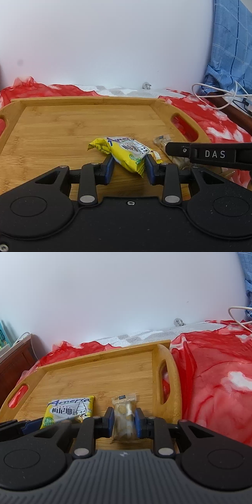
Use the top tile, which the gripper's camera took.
Question: What depth does the camera see point (107, 113) at (centimetres)?
Answer: 29.3 cm

Question: How far back from the lens is the wooden tray @ (85, 100) (centimetres)?
Answer: 30.9 cm

Question: How much distance separates the camera from the yellow snack packet @ (124, 153) (centimetres)?
Answer: 14.4 cm

Question: What's the camera depth reading for the blue checked cloth @ (234, 48) (centimetres)?
Answer: 51.1 cm

